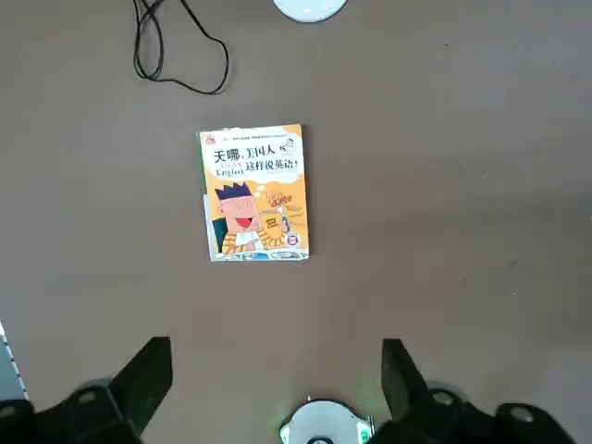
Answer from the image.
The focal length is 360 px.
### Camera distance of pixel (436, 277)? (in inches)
~26.3 inches

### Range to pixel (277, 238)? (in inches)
~25.5 inches

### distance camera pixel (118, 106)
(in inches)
~25.2 inches

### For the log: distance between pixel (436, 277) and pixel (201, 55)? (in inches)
~22.7 inches

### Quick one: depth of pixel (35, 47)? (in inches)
~24.6 inches

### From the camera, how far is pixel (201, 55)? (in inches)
~23.9 inches

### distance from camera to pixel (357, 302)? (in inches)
~27.3 inches

